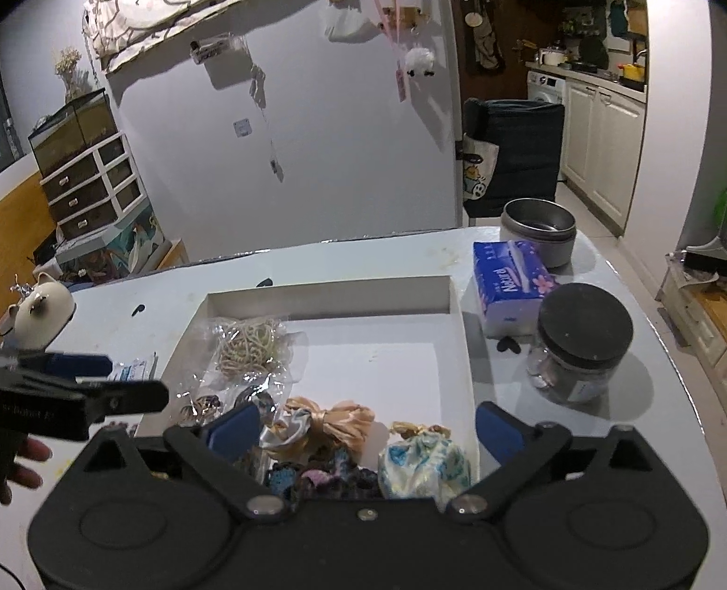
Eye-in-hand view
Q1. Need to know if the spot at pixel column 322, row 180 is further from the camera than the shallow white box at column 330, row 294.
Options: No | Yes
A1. Yes

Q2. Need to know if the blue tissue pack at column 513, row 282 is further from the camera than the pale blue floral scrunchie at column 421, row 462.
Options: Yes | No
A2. Yes

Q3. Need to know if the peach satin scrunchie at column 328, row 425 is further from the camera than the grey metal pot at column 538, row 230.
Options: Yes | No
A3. No

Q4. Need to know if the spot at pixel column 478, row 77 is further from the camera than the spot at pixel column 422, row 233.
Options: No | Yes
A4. Yes

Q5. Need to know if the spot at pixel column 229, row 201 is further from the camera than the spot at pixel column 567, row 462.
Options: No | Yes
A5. Yes

